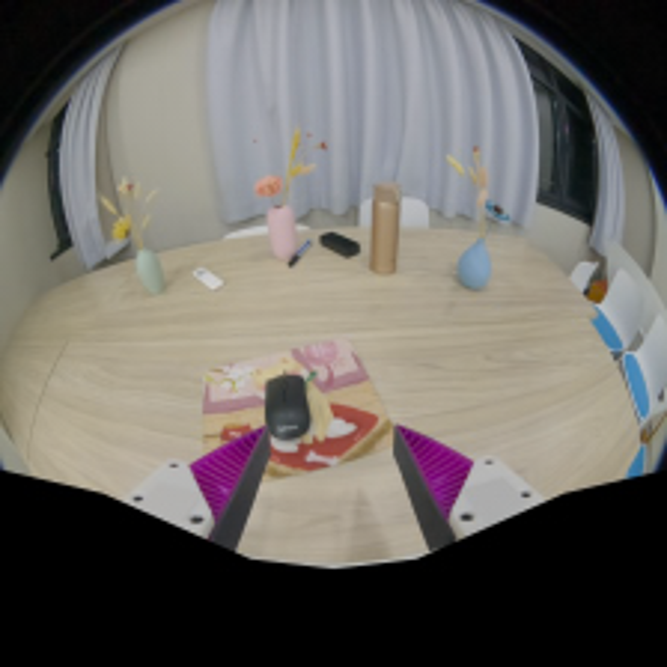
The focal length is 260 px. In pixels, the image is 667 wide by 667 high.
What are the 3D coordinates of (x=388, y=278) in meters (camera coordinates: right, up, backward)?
(0.129, 0.128, -0.596)

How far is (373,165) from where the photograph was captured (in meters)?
0.994

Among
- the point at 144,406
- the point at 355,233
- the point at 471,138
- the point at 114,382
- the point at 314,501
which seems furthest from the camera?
the point at 471,138

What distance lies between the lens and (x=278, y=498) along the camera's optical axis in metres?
0.263

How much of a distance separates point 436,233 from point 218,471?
3.000 feet

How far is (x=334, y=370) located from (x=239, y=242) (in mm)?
607

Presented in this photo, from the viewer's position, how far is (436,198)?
112.8 cm

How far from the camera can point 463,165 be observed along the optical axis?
930mm

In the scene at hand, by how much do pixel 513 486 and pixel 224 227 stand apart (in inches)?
56.81

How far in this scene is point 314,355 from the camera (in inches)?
16.83

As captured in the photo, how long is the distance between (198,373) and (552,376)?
0.662m

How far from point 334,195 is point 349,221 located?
214 mm

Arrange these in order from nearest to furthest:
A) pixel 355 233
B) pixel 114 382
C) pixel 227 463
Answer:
pixel 227 463 → pixel 114 382 → pixel 355 233

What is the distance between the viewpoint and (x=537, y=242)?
1.330 meters

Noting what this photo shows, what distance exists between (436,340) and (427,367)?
0.069m

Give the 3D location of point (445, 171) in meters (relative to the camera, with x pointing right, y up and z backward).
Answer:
(0.538, 0.782, -0.996)

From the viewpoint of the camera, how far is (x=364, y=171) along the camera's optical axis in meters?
1.008

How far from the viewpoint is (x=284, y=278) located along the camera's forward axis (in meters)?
0.607

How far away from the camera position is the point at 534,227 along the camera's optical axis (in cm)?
125.1

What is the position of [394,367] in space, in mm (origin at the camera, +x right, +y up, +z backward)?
(97, -56, -407)

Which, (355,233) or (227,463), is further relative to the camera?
(355,233)

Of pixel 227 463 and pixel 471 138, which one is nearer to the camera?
pixel 227 463

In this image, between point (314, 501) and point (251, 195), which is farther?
point (251, 195)
